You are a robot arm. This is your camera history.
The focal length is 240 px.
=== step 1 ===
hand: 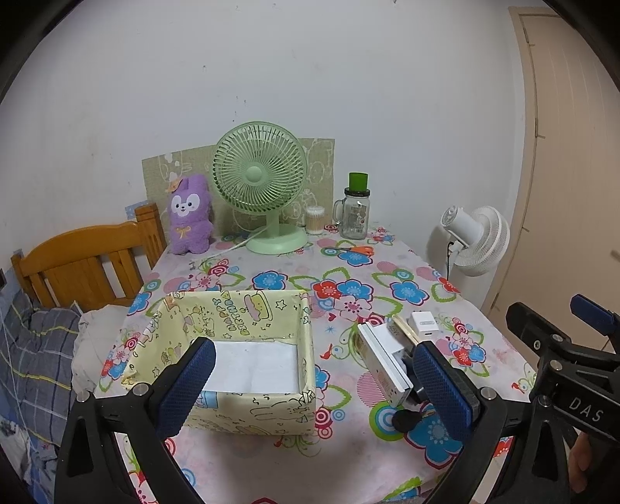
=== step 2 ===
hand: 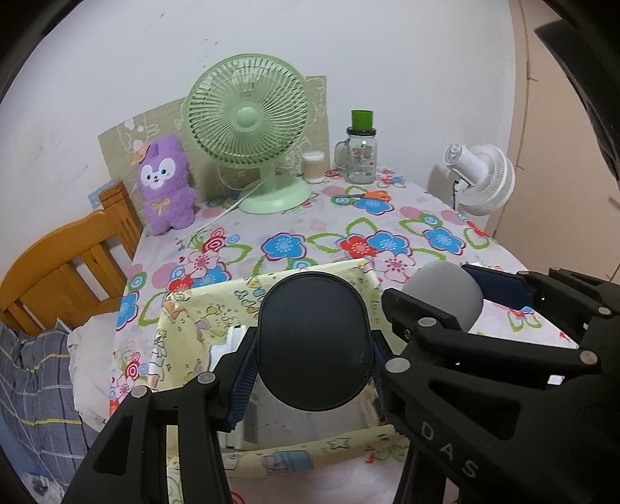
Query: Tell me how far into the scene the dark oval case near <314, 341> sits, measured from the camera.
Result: ~10.3 centimeters
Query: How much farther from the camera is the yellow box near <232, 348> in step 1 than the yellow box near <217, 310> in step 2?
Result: 10.8 centimeters
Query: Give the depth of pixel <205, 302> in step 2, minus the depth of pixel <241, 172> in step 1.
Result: -24.3 centimeters
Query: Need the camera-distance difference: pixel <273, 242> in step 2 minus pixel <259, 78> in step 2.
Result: ~13.4 centimeters
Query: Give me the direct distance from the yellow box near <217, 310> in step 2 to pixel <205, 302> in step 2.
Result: ~1.6 centimeters
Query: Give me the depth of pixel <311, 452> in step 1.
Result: ~20.4 centimeters
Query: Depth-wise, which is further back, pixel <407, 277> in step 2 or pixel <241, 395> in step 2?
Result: Pixel <407, 277> in step 2
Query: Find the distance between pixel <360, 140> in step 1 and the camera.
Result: ~65.7 centimeters
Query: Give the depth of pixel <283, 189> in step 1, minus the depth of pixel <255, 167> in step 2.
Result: 8.0 centimeters
